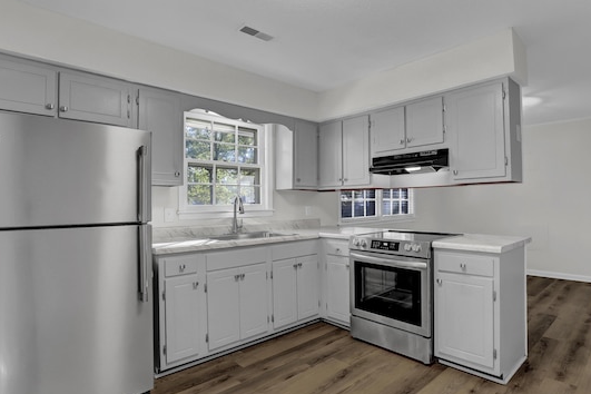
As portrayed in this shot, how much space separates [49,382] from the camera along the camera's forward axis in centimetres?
196

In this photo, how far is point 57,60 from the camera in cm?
253

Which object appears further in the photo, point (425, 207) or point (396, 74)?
point (425, 207)

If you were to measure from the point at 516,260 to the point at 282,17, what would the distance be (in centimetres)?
250

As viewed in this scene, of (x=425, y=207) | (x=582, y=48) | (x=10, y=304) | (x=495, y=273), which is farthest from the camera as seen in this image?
(x=425, y=207)

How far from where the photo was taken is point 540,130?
5.38 m

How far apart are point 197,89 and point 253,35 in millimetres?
752

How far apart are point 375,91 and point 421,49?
0.67 metres

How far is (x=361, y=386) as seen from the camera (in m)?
2.35

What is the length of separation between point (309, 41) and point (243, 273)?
78.3 inches

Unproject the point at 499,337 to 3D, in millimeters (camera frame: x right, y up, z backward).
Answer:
(1388, -958, -2299)

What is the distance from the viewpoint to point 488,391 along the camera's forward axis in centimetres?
223

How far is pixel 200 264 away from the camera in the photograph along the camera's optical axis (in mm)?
2736

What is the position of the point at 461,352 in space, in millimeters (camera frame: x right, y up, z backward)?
(1216, -1136, -2489)

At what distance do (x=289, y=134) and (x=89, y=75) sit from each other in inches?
77.7

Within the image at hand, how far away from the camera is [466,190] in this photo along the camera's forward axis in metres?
6.17

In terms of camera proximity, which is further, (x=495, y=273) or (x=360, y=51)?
(x=360, y=51)

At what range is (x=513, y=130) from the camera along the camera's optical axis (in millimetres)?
2742

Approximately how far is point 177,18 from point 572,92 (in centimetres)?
435

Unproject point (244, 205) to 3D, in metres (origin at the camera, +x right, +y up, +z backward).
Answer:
(-0.55, -0.09, -3.87)

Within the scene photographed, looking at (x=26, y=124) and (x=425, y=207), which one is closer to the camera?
(x=26, y=124)

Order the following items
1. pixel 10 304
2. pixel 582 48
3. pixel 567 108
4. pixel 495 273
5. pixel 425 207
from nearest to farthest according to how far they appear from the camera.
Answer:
pixel 10 304
pixel 495 273
pixel 582 48
pixel 567 108
pixel 425 207

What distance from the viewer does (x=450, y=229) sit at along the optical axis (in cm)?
636
